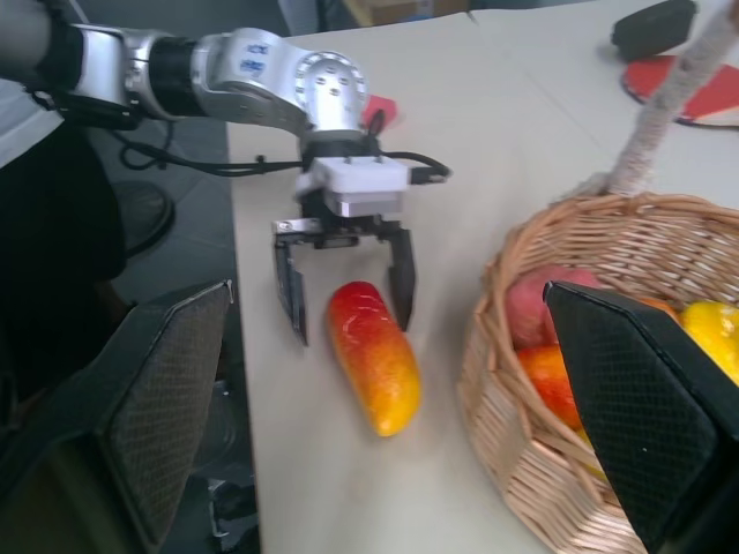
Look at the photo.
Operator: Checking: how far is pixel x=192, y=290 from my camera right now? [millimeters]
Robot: 89 millimeters
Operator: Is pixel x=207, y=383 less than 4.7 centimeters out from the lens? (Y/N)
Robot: N
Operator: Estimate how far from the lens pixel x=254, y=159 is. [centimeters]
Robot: 48.4 centimeters
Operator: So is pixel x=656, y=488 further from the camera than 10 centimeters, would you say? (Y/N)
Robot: N
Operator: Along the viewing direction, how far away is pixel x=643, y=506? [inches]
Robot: 2.7 inches
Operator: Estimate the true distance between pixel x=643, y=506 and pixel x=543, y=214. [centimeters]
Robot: 22.9 centimeters
